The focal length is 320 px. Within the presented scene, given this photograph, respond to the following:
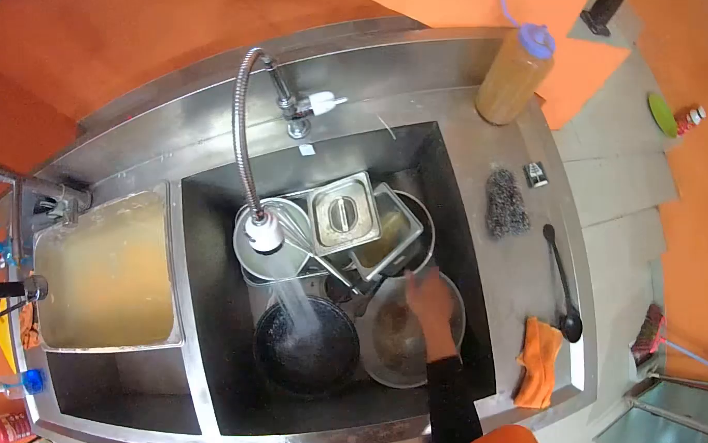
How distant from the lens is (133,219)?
72.0 cm

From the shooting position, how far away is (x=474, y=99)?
1.834ft

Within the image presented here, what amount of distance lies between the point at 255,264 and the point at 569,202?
69.1 centimetres

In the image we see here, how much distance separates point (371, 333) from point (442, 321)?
1.054ft

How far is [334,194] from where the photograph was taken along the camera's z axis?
76.4 cm

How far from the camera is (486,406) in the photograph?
44.7 centimetres

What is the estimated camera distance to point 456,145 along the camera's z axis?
0.559 metres

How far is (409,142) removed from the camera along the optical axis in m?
0.667

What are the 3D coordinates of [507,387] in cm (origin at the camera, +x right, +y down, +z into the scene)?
(27.5, 28.1, 45.3)

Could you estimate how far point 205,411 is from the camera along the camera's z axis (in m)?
0.457

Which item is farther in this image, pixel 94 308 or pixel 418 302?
pixel 94 308

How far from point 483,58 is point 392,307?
600mm

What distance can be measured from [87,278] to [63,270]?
8.0cm

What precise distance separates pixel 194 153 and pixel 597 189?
1448 mm

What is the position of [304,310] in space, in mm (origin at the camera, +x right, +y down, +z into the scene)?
(-116, 211, 728)

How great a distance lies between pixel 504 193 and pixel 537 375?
1.037 ft

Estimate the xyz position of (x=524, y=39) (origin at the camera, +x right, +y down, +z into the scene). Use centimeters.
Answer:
(24.4, -25.6, 34.6)

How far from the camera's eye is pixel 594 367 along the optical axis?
1.436ft

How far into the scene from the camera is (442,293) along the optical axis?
1.623 ft
